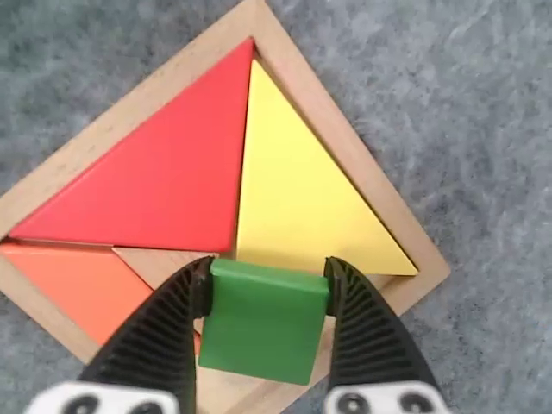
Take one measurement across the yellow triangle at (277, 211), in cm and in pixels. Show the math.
Actual size ≈ 4.4 cm
Endpoints: (236, 243), (337, 165)
Apparent size = √((337 − 236)² + (243 − 165)²) = 128 px
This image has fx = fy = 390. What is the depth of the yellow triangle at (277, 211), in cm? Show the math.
Distance from the camera = focal length × actual size / apparent size = 390 × 4.4 / 128 = 13.4 cm
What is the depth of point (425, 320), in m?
0.16
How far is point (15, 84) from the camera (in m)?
0.12
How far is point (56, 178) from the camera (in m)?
0.12
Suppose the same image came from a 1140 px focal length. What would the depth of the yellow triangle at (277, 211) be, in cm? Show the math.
Distance from the camera = focal length × actual size / apparent size = 1140 × 4.4 / 128 = 39.2 cm
